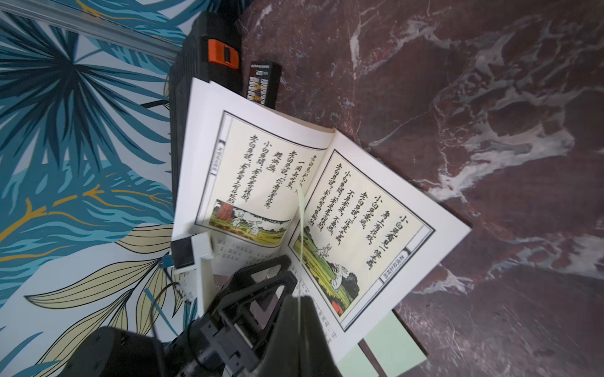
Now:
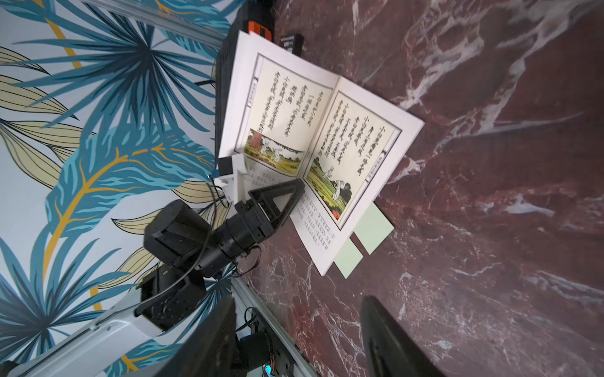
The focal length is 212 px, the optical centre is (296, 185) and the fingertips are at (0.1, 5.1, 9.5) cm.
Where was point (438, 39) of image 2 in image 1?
[490, 116]
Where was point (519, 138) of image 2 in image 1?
out of view
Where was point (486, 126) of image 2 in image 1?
[581, 264]
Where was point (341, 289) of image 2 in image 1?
out of view
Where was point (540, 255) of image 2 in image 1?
out of view
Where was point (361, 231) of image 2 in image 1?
[376, 344]
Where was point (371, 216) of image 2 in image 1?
[390, 329]
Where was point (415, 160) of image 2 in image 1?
[457, 275]
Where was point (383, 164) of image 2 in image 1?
[405, 265]
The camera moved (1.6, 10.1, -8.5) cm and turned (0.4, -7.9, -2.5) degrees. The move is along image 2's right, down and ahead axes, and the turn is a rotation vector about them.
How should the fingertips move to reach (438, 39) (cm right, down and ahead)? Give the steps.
Same point in image 1: (490, 116)
Lens distortion: small
Without the rotation = (490, 116) rotated by (-0.4, 7.9, 2.5) degrees = (555, 117)
Parallax in x = 555 - 438 = 117 px
Pixels from centre = 555 - 296 = 259 px
Depth = (focal length * move right - pixels from centre * move ahead) / parallax = (212 * 1.6 - 259 * (-8.5)) / 117 = (339.2 - (-2201.5)) / 117 = 2540.7 / 117 = 21.7 cm
Right of the camera ≈ 14.5 cm
Down from the camera ≈ -13.9 cm
From the fingertips = (right, down, depth) - fingertips = (14.5, -13.9, 21.7) - (0.1, 5.1, 9.5) = (14.4, -19.0, 12.2) cm
Between the fingers? no
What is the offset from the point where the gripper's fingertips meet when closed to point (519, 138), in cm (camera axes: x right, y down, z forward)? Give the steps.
Same point in image 1: out of view, so can't triangulate
Depth by eye ≈ 16.8 cm
Right of the camera ≈ 17.7 cm
Down from the camera ≈ -3.4 cm
From the fingertips = (right, down, depth) - fingertips = (17.7, -3.4, 16.8) - (0.1, 5.1, 9.5) = (17.6, -8.5, 7.3) cm
Between the fingers? no
